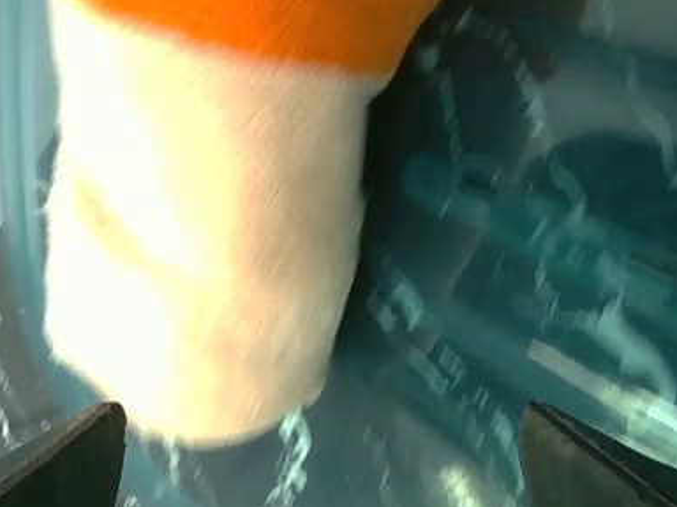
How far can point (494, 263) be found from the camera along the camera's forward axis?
214mm

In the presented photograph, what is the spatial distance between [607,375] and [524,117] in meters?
0.08

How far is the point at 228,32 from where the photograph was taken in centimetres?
16.1

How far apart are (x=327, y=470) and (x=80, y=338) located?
0.12 meters

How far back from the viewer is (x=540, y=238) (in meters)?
0.20

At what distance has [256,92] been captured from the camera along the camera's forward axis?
16.7cm

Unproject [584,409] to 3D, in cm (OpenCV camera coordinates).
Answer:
(7.3, 4.6, 20.2)

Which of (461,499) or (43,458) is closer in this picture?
(43,458)

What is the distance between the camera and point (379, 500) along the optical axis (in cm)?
26.5

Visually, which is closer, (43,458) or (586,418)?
(43,458)

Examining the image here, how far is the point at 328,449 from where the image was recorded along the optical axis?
0.921ft

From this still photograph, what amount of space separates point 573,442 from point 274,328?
4.15 inches

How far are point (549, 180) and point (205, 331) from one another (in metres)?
0.11

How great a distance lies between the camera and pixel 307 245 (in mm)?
194

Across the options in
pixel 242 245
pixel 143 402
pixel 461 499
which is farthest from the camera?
pixel 461 499

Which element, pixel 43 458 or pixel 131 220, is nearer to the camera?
pixel 43 458

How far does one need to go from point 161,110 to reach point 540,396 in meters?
0.14

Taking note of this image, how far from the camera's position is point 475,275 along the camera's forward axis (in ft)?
0.72

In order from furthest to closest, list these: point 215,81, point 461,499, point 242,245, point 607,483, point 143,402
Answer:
point 461,499 → point 143,402 → point 242,245 → point 215,81 → point 607,483

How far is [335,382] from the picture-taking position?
0.27 m

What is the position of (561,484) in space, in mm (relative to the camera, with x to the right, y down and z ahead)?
(40, 42, 121)

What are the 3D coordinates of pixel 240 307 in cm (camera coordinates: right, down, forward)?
(-2.8, 1.6, 19.5)

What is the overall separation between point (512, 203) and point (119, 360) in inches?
5.08
